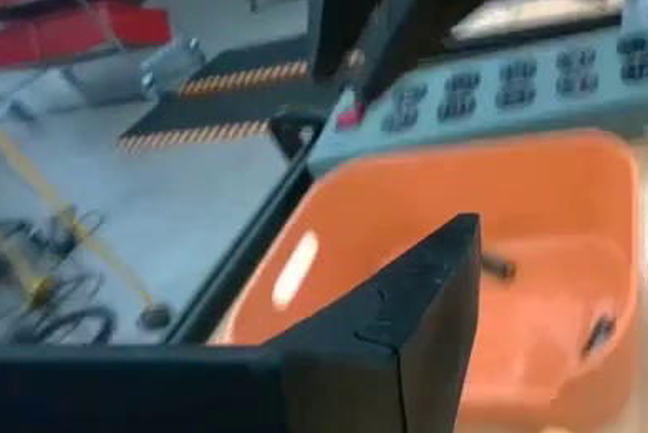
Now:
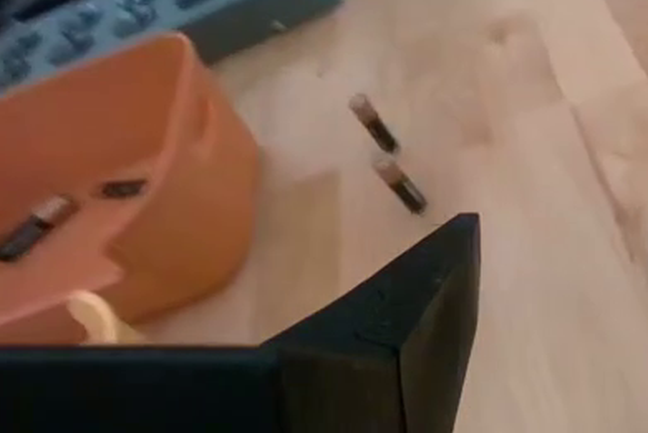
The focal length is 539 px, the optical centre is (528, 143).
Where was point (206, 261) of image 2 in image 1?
[603, 398]
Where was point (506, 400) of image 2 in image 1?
out of view
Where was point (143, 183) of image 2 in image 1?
[508, 263]
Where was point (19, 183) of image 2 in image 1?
[405, 226]
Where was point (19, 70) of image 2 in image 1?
[411, 118]
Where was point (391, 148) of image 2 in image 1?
out of view
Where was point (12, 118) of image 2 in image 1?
[430, 173]
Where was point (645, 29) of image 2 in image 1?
out of view
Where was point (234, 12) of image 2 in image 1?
[615, 112]
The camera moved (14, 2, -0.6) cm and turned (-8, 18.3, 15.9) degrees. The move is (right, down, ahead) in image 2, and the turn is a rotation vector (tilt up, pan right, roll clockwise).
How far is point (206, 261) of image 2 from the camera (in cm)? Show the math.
Same point in image 1: (603, 398)
Lens distortion: small
Without the rotation = (603, 398) rotated by (8, -18.3, -15.9) degrees = (485, 304)
Shift in x = 485 − 206 = 279 px
Pixels from centre = 485 − 528 = -43 px
Depth = (focal length × move right − pixels from centre × move ahead) ÷ shift = (539 × 14 − (-43) × (-0.6)) ÷ 279 = (7546 − 25.8) ÷ 279 = 7520.2 ÷ 279 = 27.0 cm
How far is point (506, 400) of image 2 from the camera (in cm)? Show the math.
Same point in image 1: out of view, so can't triangulate
Depth ≈ 21.3 cm
